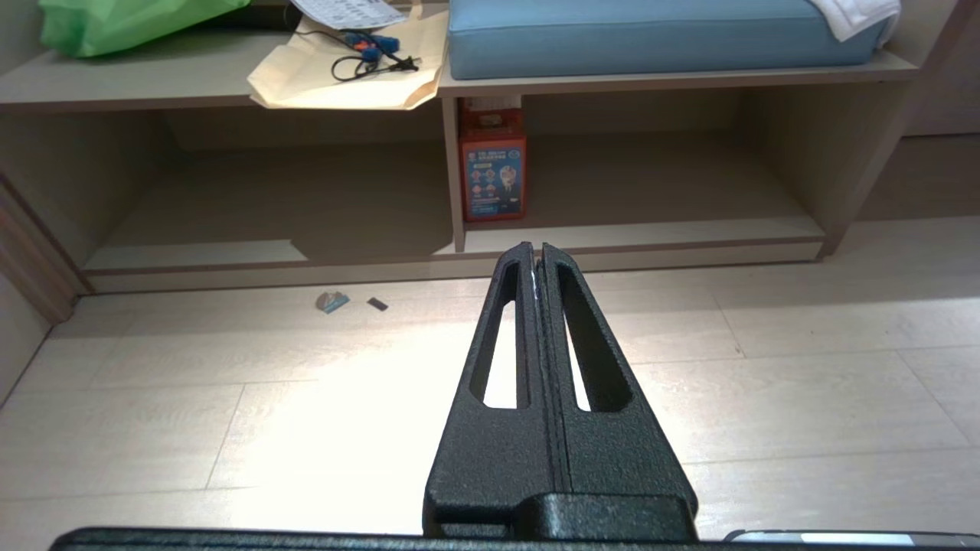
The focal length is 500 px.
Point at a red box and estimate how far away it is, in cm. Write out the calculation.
Position in the image: (491, 128)
Edge pixels: (493, 111), (493, 220)
Size in the image = 220 − 111 = 109 px
True size ≈ 22.9 cm
Depth = focal length × true size ÷ size in the image = 500 × 22.9 ÷ 109 = 105.0 cm
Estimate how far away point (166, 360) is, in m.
0.929
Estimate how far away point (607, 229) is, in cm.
108.8
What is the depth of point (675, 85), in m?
0.824
